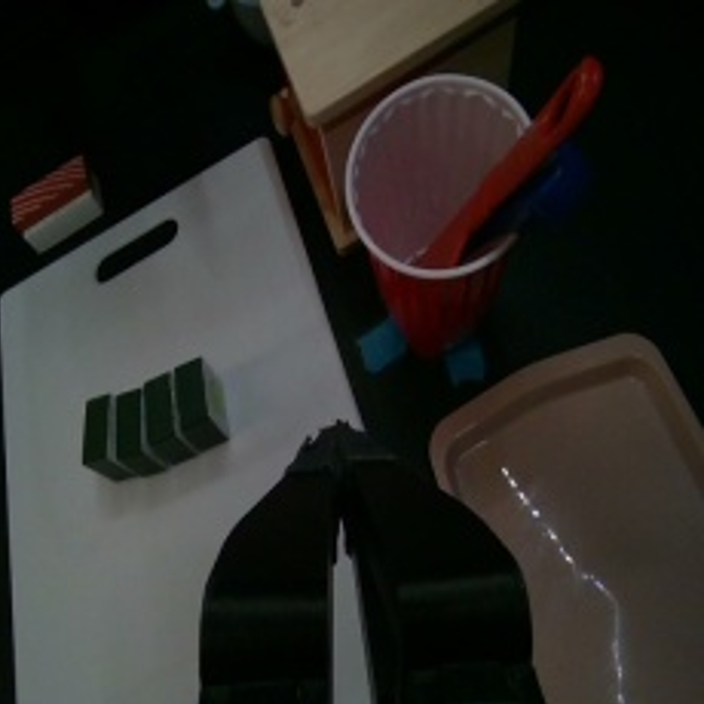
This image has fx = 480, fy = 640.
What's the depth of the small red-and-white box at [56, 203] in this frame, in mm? Approx. 441 mm
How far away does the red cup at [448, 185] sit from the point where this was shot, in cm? Approx. 31.7 cm
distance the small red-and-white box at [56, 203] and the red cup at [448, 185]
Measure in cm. Approx. 35.0 cm
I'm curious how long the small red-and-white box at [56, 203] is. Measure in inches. Approx. 3.1 in
